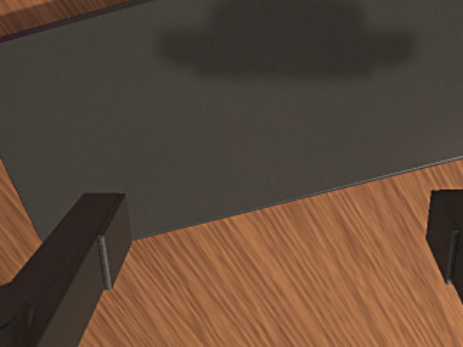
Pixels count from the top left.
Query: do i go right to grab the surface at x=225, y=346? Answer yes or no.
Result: No.
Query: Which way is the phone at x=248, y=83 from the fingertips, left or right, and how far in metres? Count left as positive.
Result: 0.010
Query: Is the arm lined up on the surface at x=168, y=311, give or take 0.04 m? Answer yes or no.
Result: No.
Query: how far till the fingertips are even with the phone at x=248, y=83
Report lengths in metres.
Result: 0.064
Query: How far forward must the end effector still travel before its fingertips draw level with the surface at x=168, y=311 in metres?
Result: 0.068
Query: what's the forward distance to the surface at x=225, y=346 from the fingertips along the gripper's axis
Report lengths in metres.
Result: 0.067
